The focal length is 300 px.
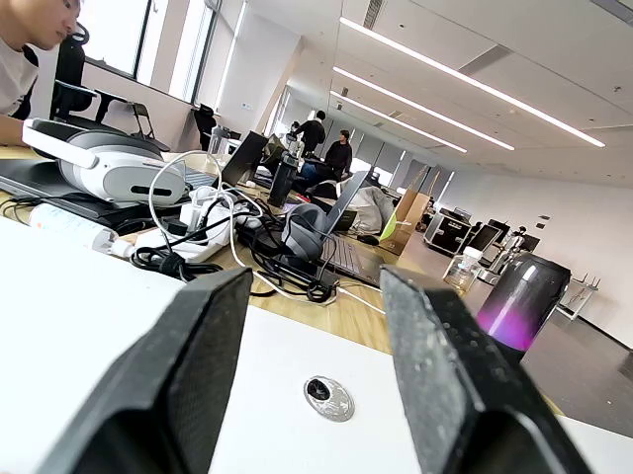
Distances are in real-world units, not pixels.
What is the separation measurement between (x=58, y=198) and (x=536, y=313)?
30.40 inches

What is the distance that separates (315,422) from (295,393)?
35mm

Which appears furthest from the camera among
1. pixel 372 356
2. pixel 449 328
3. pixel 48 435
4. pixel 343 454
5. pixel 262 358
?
pixel 372 356

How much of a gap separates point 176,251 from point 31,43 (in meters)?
0.757

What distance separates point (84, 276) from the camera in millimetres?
345

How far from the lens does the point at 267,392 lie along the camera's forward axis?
29.5 centimetres

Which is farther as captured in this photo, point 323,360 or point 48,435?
point 323,360

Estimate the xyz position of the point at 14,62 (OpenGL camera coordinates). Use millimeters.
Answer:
(-757, 482, -725)

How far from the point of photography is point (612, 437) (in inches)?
18.04

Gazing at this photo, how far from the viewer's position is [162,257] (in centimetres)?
42.4

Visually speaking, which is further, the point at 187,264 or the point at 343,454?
the point at 187,264

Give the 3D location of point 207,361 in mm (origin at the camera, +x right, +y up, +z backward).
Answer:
(-24, -24, -67)

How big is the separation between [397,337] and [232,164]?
0.935m

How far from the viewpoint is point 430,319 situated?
67mm

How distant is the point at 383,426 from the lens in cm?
31.3

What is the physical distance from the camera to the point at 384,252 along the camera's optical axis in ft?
3.796

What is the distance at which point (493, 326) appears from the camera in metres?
0.507

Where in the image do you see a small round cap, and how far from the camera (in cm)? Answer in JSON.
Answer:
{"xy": [326, 398], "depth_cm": 31.5}
